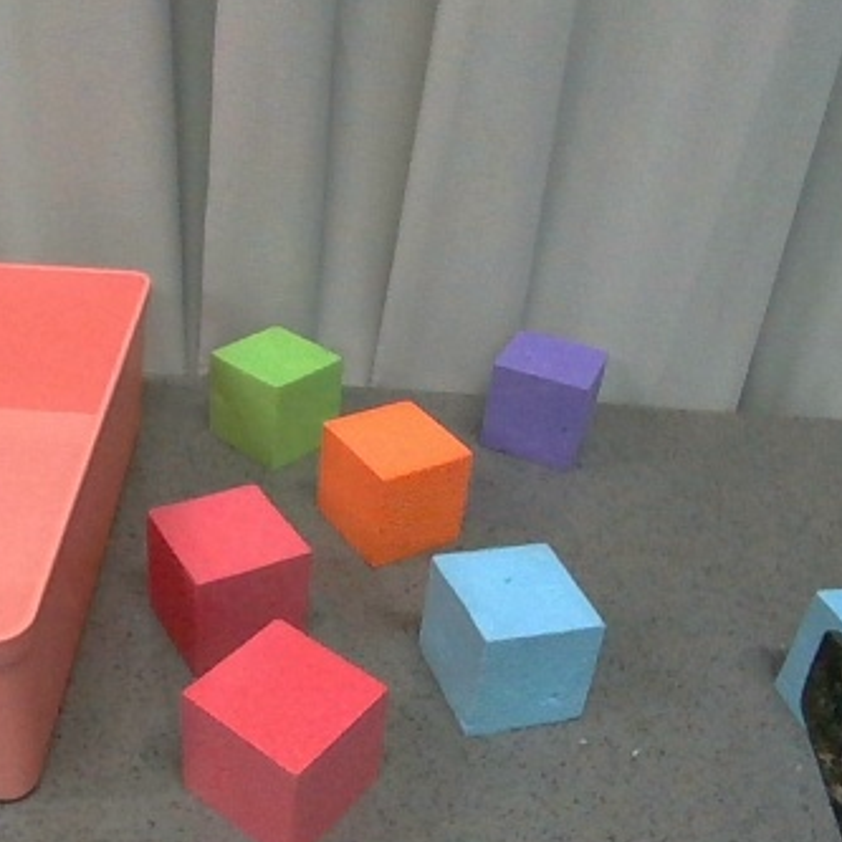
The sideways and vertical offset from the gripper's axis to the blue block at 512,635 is 3.5 inches right and 8.2 inches down.
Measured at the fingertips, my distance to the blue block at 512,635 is 13.6 inches.
